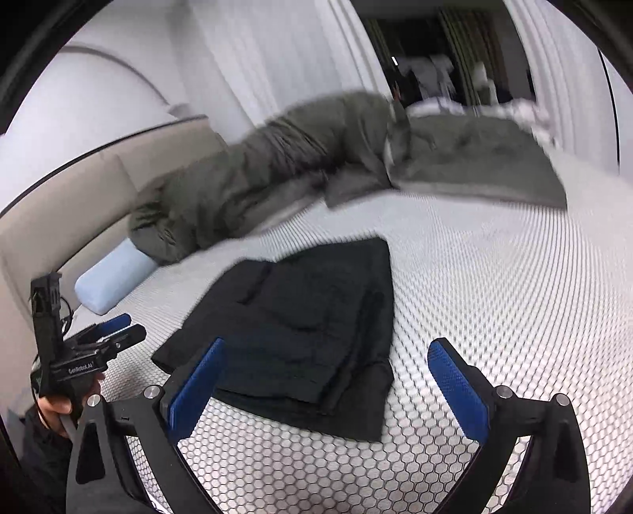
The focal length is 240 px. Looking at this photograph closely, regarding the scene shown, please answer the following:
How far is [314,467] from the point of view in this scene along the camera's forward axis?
0.153 m

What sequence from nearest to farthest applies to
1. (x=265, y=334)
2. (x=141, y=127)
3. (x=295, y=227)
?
(x=265, y=334), (x=295, y=227), (x=141, y=127)

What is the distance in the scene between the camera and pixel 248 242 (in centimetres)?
65.0

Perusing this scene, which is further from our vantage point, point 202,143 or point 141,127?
point 202,143

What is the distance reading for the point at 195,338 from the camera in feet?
0.990

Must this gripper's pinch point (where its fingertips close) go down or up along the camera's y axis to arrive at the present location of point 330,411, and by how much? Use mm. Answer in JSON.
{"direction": "down", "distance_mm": 85}

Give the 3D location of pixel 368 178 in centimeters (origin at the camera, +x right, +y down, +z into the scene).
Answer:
(12.5, -25.8, 64.2)

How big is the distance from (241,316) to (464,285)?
0.978ft

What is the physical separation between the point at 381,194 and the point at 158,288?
696 millimetres

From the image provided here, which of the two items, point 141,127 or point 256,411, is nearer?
point 256,411

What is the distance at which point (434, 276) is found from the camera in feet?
1.018

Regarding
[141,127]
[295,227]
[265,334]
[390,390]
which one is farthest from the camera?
[141,127]

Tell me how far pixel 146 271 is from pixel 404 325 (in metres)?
0.896

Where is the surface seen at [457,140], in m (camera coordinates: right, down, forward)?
(0.414, -0.402, 0.595)

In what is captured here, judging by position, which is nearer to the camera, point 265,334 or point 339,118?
point 265,334

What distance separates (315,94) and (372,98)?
1.235 metres

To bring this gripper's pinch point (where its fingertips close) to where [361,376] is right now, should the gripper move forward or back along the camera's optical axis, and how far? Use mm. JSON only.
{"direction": "forward", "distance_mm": 75}

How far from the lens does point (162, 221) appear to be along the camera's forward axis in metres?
0.743

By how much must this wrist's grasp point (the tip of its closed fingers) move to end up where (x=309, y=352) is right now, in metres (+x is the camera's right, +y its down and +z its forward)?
(-0.016, 0.046, 0.104)

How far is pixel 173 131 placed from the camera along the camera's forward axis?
1418mm

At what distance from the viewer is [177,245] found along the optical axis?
28.17 inches

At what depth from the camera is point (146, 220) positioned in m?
0.744

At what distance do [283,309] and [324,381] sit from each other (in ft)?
0.405

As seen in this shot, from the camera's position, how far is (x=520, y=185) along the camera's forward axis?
385 mm

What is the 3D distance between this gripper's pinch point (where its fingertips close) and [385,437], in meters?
0.119

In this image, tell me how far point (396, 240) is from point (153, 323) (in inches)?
21.02

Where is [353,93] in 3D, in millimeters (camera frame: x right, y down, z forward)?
(96, -572, 634)
